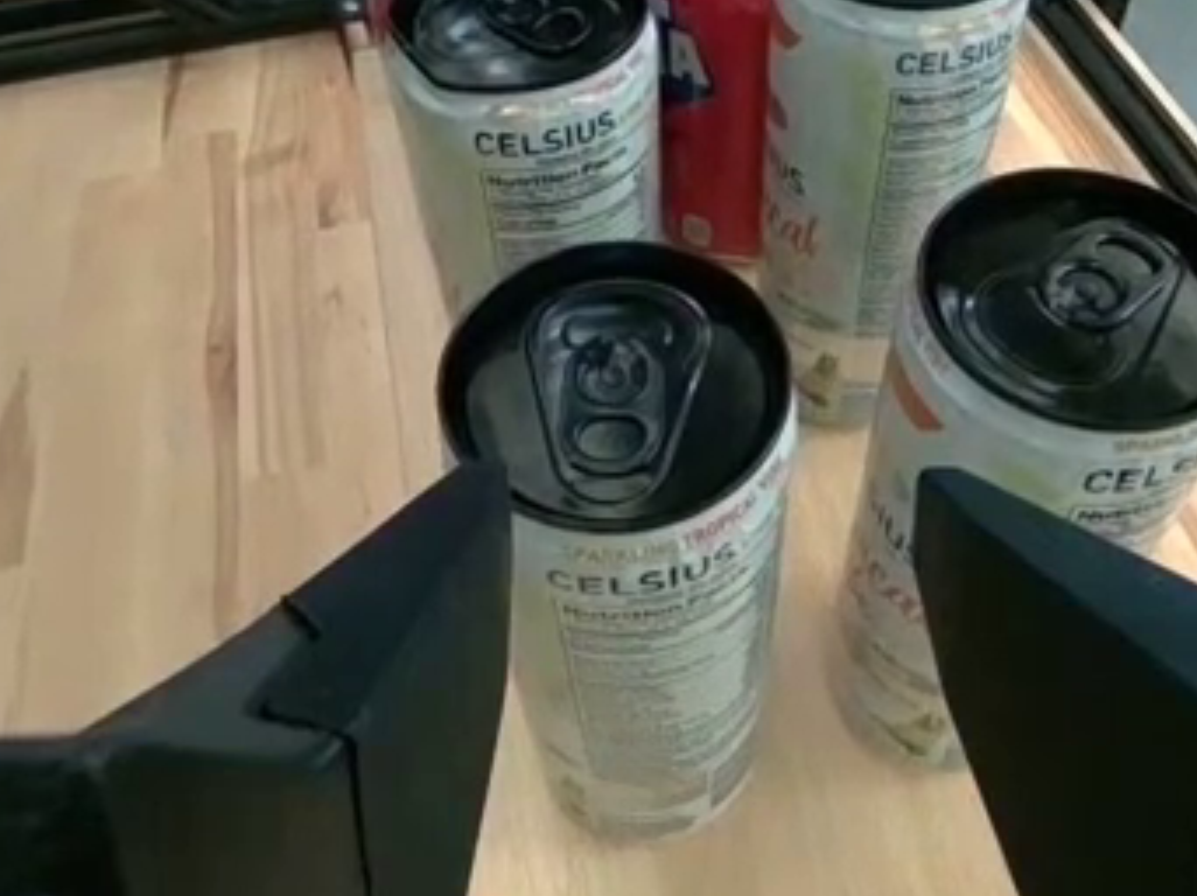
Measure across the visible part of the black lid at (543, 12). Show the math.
Actual size: about 5.3 cm
Opposite edges: (393, 12), (645, 12)
Size in the image = 645 - 393 = 252 px
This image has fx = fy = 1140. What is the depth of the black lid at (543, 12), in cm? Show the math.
Distance = focal length * actual size / size in the image = 1140 * 5.3 / 252 = 24.0 cm
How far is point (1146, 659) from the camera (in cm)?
6.8
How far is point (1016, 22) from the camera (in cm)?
24.6
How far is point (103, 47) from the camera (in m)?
0.715
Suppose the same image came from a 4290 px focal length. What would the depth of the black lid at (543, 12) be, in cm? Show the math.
Distance = focal length * actual size / size in the image = 4290 * 5.3 / 252 = 90.2 cm
